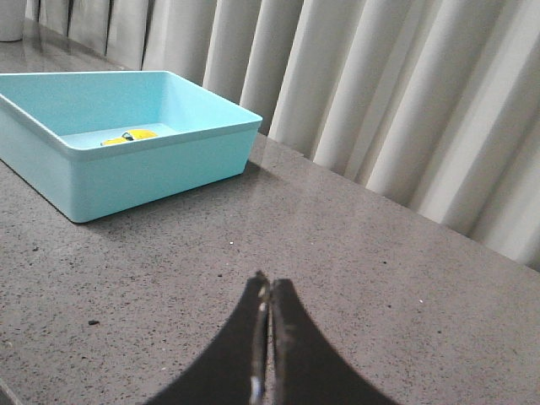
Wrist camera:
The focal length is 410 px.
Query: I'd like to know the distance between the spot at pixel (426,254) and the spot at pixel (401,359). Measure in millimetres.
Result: 232mm
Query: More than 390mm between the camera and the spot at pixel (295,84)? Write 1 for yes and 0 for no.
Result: 1
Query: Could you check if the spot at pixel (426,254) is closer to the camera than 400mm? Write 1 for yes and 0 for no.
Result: 0
